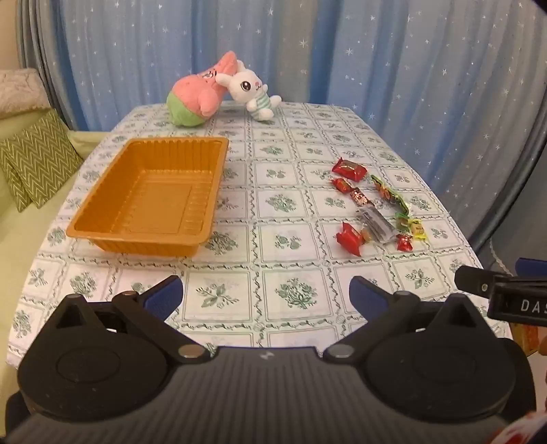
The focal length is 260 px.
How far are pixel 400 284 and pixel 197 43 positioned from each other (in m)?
1.079

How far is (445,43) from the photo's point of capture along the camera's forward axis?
60.3 centimetres

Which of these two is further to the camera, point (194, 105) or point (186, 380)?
point (194, 105)

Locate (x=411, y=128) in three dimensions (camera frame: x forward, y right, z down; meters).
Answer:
(0.903, 0.607, -0.366)

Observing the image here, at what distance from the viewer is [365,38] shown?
69.8 centimetres

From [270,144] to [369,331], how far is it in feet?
1.841

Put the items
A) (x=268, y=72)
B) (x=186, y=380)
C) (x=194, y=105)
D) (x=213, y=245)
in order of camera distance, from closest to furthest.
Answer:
(x=186, y=380), (x=213, y=245), (x=194, y=105), (x=268, y=72)

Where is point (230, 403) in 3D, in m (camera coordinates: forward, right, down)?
(0.043, -0.008, 0.039)

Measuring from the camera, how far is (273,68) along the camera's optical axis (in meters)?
0.844

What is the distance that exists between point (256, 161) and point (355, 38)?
653 millimetres

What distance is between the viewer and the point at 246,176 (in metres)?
0.496

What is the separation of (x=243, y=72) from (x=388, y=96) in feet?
2.014

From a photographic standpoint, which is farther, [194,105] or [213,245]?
[194,105]

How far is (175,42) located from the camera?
805 millimetres

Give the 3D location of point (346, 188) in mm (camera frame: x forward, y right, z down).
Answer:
(470, 152, -52)

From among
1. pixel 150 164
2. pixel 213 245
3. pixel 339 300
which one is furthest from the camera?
pixel 150 164

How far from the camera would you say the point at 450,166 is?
102.5 centimetres

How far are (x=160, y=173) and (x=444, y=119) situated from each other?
3.335ft

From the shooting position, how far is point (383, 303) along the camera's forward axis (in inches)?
3.71

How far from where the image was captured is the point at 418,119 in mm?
858

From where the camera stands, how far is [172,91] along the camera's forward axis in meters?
0.592

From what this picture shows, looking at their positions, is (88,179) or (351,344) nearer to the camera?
(351,344)

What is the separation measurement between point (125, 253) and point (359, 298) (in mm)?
337
